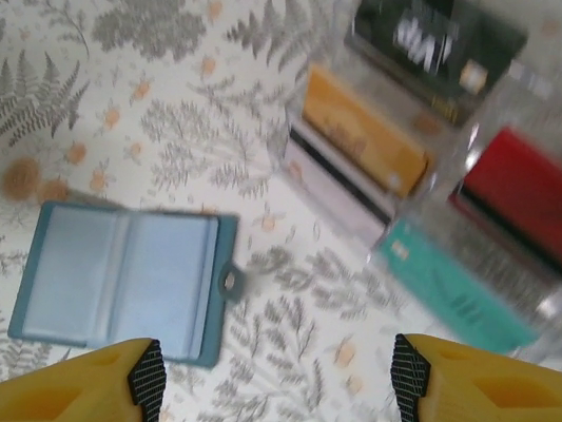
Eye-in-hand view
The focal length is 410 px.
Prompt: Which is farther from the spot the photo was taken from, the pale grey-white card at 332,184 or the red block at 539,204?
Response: Looking at the pale grey-white card at 332,184 and the red block at 539,204, the one further back is the pale grey-white card.

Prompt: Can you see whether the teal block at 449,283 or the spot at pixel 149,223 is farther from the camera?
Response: Comparing the teal block at 449,283 with the spot at pixel 149,223, the object at greater depth is the spot at pixel 149,223.

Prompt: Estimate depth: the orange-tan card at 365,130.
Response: The distance from the camera to the orange-tan card at 365,130 is 23.0 cm.

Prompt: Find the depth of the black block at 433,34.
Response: From the lens, the black block at 433,34 is about 20.0 cm away.

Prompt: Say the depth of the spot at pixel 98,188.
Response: The range from the camera to the spot at pixel 98,188 is 33.4 cm.

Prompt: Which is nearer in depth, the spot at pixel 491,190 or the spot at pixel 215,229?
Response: Comparing how far the spot at pixel 491,190 and the spot at pixel 215,229 are from the camera, the nearer is the spot at pixel 491,190.

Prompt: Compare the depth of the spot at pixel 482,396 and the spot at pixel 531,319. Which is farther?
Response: Given the spot at pixel 482,396 and the spot at pixel 531,319, the farther one from the lens is the spot at pixel 531,319.

